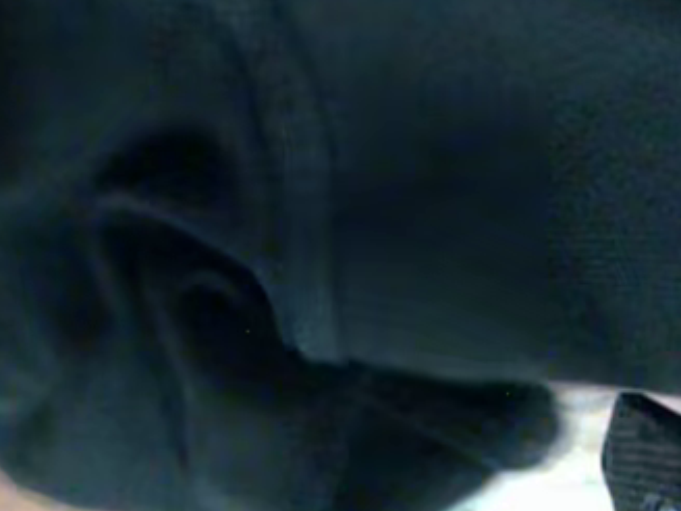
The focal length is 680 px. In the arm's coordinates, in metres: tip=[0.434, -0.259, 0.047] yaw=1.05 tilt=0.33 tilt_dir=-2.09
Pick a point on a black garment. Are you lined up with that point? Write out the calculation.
Black garment: at (441, 121)
Going straight down, the gripper lands at: (357, 261)
Gap right in the image ≈ 0.013 m
Gap up in the image ≈ 0.032 m
Image right, in the arm's axes = (cos(yaw), sin(yaw)) = (cos(1.05), sin(1.05)) = (0.498, 0.867)
Image up, in the arm's axes = (-sin(yaw), cos(yaw)) = (-0.867, 0.498)
Move = gap right × image right + gap up × image up = 0.013 × (0.498, 0.867) + 0.032 × (-0.867, 0.498) = (-0.021, 0.027) m
Goal = tip + move = (0.434, -0.259) + (-0.021, 0.027) = (0.413, -0.232) m
Length of the move = √((-0.021)² + 0.027²) = 0.034 m
Lined up (within 0.02 m)? 0.034 ≥ 0.02, so no
